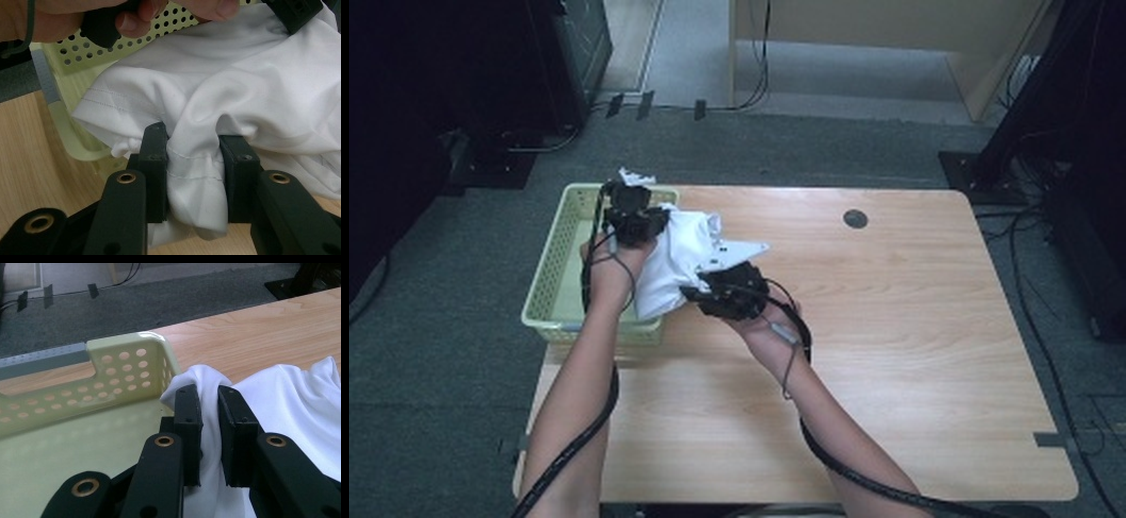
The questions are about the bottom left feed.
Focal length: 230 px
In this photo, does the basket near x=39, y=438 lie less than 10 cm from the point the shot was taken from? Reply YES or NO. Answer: NO.
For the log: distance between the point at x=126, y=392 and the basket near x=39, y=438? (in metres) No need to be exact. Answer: ~0.10 m
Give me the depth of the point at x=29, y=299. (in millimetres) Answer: Around 1397 mm.
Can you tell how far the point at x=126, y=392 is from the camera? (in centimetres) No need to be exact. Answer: Close to 25 cm.
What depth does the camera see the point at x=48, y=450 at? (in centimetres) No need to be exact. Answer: I'd estimate 23 cm.
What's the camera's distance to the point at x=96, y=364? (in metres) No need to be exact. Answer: It's about 0.21 m away.
